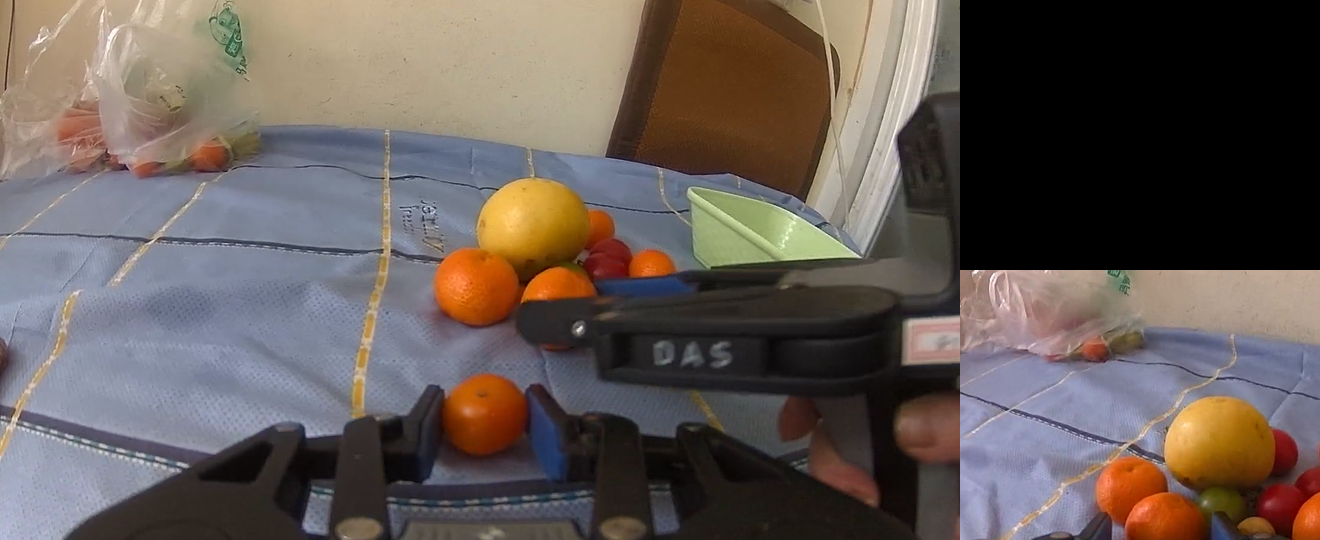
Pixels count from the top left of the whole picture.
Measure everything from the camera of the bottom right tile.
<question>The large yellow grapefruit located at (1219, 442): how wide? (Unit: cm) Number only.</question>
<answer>6.3</answer>
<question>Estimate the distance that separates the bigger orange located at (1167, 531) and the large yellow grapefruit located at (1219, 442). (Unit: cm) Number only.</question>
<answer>6.5</answer>
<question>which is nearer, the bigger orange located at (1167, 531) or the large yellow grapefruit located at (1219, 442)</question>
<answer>bigger orange</answer>
